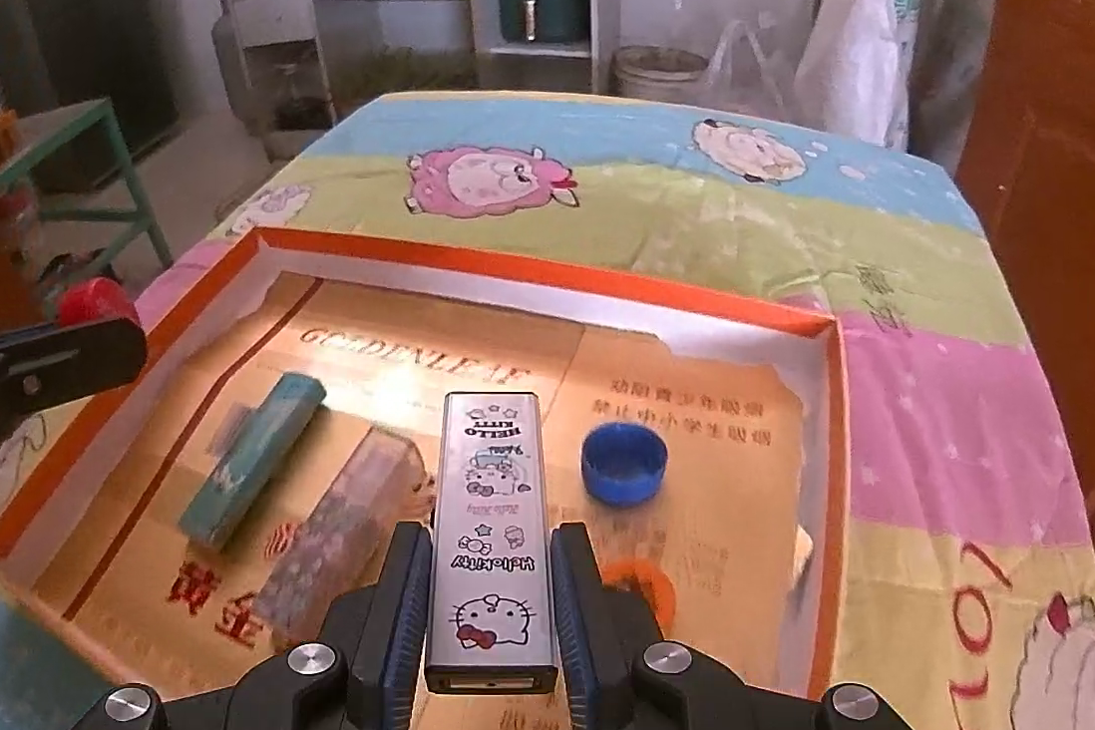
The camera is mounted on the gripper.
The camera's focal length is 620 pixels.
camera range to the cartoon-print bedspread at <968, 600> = 0.17 metres
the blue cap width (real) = 0.03 metres
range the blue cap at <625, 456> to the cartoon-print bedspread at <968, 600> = 0.15 metres
